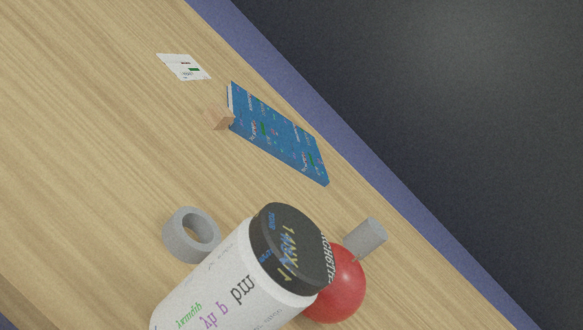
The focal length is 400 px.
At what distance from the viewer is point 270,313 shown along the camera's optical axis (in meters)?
0.223

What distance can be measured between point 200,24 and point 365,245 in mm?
530

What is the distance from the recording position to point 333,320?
1.200 ft

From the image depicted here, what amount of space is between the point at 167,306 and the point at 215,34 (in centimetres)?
65.1

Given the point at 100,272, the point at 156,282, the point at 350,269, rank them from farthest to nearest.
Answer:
1. the point at 350,269
2. the point at 156,282
3. the point at 100,272

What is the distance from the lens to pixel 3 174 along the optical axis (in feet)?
0.901

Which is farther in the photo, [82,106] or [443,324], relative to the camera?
[443,324]

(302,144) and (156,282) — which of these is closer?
(156,282)

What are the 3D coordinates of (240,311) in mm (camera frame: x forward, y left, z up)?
(224, 29, -82)

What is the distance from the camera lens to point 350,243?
549 millimetres

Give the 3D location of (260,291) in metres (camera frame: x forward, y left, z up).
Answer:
(0.217, 0.017, -0.068)

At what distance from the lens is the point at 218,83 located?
2.113ft

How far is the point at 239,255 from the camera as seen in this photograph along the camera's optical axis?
223 millimetres

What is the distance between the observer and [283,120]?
69.3 cm

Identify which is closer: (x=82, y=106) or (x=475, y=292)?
(x=82, y=106)

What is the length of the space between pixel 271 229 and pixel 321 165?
0.453 m

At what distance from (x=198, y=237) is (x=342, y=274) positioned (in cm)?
13.4

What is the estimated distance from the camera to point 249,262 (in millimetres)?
220

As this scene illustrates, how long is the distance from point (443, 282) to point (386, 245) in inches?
6.21

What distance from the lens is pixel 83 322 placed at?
244 millimetres

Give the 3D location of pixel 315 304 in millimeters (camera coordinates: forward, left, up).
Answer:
(358, -21, -125)

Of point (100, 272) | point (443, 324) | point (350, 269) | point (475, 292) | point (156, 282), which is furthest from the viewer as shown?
point (475, 292)

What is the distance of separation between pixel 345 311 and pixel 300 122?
483mm
